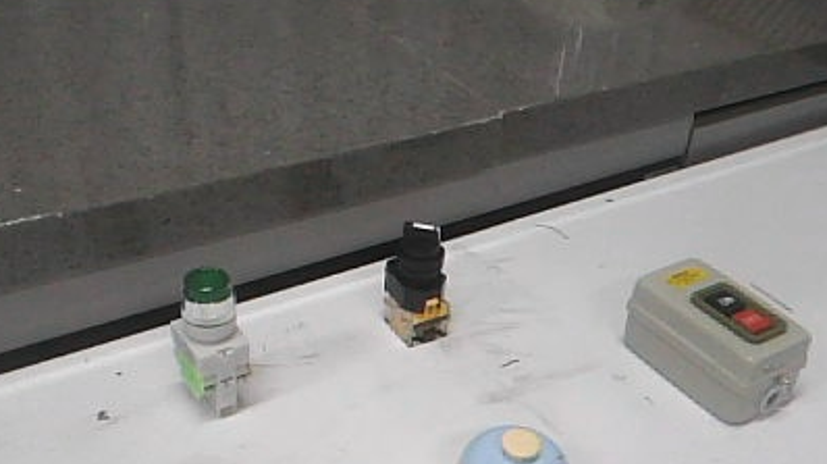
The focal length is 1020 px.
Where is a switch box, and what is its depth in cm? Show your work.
Pixel: (703, 331)
Edge pixels: (635, 288), (792, 393)
Size in pixels = sqrt((792 - 635)^2 + (393 - 288)^2) = 189 px
Physical size: about 11.0 cm
Depth = focal length * physical size / size in pixels = 1020 * 11.0 / 189 = 59.4 cm
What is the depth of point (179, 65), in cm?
69.7
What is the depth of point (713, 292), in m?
0.610
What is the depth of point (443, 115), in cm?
67.3
